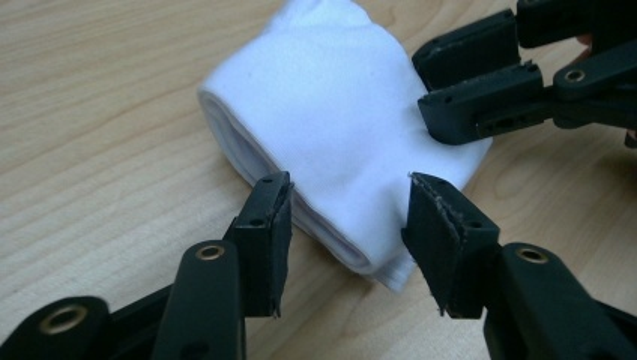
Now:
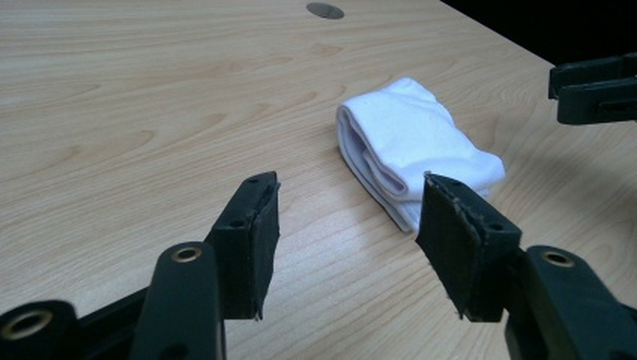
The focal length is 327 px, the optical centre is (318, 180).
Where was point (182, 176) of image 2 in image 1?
[58, 43]
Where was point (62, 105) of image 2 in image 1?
out of view
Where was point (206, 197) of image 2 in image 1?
[91, 68]
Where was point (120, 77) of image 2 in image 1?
out of view
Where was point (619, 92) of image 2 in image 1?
moved
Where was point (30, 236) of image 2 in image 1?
out of view
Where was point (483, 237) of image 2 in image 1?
on the gripper
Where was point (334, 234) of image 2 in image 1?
hidden
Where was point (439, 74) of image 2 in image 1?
out of view
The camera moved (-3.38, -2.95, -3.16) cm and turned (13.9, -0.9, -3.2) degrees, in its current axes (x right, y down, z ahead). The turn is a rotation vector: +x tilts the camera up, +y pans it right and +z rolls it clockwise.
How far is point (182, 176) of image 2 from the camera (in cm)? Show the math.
In image 1: (58, 43)
Lens distortion: small
With the camera's turn undone = (58, 43) rotated by (-13.9, 0.9, 3.2) degrees = (89, 118)
Disparity in x = 89 - 182 = -93 px
Pixels from centre = 89 - 318 = -229 px
Depth = (focal length * move right - pixels from centre * move ahead) / disparity = (327 * (-3.38) - (-229) * (-3.16)) / (-93) = (-1105.26 - 723.64) / (-93) = -1828.9 / (-93) = 19.7 cm
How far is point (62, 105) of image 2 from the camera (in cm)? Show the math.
In image 1: out of view, so can't triangulate
Depth by eye ~ 21.6 cm
